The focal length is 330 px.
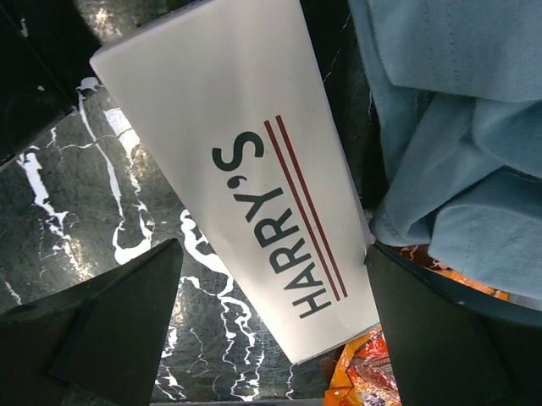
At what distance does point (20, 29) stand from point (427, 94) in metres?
0.15

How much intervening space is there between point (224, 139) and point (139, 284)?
5.4 centimetres

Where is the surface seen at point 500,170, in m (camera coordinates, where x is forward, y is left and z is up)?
(0.121, -0.083, 0.013)

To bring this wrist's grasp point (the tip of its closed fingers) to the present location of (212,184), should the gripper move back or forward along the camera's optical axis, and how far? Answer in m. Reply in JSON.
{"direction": "back", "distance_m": 0.034}

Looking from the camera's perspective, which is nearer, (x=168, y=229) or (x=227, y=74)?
(x=227, y=74)

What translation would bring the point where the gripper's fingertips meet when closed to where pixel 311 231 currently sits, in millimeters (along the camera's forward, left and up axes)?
(-17, -16, 10)

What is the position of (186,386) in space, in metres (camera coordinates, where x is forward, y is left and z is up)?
(0.270, 0.072, -0.147)

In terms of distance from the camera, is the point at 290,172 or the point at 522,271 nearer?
the point at 290,172

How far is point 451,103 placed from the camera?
0.379ft

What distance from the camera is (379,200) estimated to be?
16.5cm

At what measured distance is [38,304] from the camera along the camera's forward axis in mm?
78

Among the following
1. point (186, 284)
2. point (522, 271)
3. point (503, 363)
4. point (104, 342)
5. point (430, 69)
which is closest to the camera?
point (503, 363)

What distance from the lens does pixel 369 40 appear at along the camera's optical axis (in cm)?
11.7

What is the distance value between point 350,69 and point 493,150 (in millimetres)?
58

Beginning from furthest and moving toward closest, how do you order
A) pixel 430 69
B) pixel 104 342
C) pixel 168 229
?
1. pixel 168 229
2. pixel 430 69
3. pixel 104 342

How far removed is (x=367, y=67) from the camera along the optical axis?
0.12m

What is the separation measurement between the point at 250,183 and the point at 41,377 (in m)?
0.08

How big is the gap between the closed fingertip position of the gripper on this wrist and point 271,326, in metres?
0.04

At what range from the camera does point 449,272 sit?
0.593ft

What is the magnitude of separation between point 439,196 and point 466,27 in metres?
0.06

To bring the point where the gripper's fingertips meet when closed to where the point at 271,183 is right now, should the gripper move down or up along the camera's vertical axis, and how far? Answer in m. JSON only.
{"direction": "up", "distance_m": 0.028}

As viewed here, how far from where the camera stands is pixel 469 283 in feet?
0.59

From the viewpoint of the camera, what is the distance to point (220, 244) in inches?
5.07

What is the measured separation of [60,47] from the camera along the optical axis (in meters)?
0.12

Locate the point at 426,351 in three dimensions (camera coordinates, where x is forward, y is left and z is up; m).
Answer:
(0.090, -0.042, -0.040)

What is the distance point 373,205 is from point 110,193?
12.8 cm

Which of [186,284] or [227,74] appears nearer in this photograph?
[227,74]
